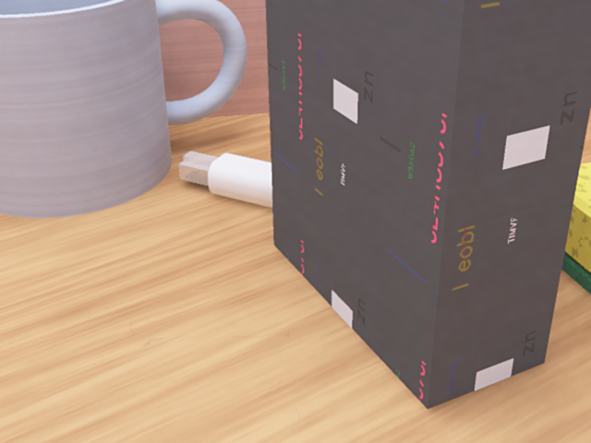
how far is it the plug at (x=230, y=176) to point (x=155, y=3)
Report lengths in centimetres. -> Roughly 7.3cm in a straight line.
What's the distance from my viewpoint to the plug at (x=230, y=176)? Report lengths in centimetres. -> Close to 29.8cm.
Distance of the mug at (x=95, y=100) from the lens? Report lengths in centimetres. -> Looks like 28.0cm.
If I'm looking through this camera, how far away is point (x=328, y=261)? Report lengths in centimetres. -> About 23.6cm.
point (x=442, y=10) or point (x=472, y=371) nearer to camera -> Point (x=442, y=10) is closest.
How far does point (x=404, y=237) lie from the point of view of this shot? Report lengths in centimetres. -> 19.2cm or so.
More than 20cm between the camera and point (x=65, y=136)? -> yes
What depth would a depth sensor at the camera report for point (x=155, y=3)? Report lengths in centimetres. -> Roughly 30.3cm from the viewpoint.
